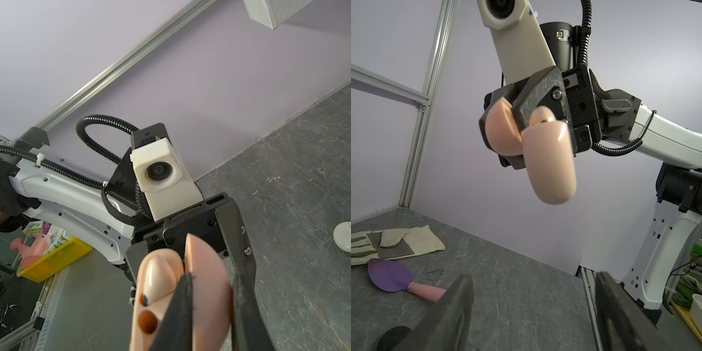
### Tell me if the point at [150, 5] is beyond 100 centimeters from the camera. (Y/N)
N

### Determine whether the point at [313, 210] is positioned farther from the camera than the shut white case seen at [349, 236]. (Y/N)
Y

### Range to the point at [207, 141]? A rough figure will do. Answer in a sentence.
The point at [207, 141] lies at roughly 73 centimeters from the camera.

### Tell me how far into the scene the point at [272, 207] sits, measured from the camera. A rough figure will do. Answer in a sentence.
The depth of the point at [272, 207] is 53 centimeters.

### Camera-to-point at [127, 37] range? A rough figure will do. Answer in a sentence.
The point at [127, 37] sits 58 centimeters from the camera.

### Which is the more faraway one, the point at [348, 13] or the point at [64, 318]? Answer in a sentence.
Between the point at [348, 13] and the point at [64, 318], the object deeper in the scene is the point at [64, 318].

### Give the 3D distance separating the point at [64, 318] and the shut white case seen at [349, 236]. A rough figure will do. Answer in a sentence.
The direct distance between the point at [64, 318] and the shut white case seen at [349, 236] works out to 78 centimeters.

